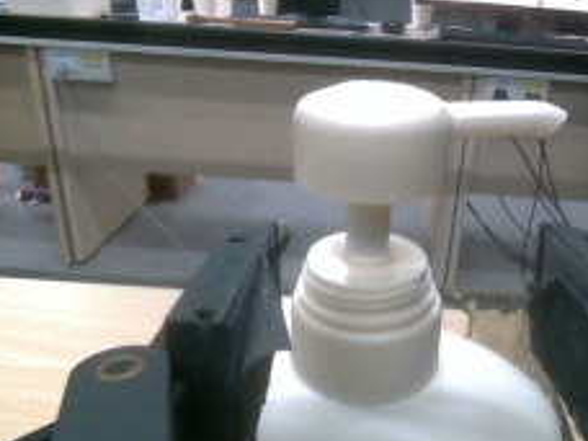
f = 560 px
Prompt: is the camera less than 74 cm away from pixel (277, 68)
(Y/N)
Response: N

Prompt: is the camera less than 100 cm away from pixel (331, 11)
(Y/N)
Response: N

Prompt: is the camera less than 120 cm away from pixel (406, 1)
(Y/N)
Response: N

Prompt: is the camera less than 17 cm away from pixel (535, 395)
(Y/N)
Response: Y

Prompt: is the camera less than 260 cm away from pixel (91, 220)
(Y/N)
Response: Y

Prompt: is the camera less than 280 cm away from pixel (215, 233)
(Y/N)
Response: Y

